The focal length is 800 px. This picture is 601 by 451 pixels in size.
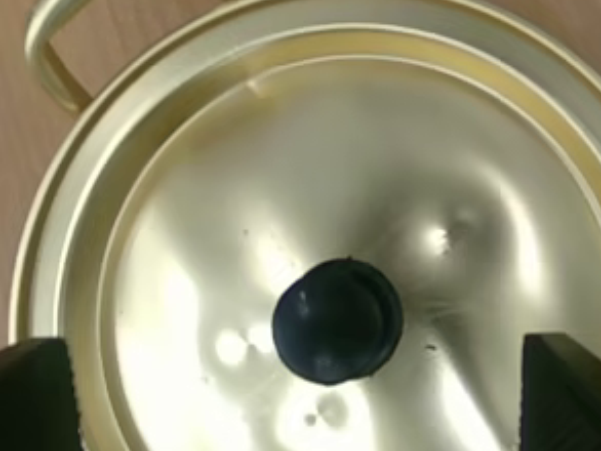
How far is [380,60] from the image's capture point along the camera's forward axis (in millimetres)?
201

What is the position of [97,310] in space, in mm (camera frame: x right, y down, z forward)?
(-52, 22, 216)

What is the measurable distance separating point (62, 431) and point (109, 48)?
194mm

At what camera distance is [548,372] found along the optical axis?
106mm

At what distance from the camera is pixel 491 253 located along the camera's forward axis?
0.623 ft

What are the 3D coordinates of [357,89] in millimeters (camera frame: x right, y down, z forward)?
(15, -35, 200)

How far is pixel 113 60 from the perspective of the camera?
0.946 ft

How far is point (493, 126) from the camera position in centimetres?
19.2

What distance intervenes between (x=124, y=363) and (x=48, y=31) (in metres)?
0.085

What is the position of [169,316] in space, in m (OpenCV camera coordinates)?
(-0.033, 0.023, 0.209)

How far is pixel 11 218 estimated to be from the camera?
29.7 cm

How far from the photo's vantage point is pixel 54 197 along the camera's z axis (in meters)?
0.214

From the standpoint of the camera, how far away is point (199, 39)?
0.668ft

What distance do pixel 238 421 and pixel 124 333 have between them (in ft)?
0.124

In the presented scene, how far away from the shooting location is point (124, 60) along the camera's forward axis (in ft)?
0.943

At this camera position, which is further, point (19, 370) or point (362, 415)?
point (362, 415)

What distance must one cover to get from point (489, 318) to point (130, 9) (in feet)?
0.573

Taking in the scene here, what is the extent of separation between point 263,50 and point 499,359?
9.6 centimetres

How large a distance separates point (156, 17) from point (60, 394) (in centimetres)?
19.1
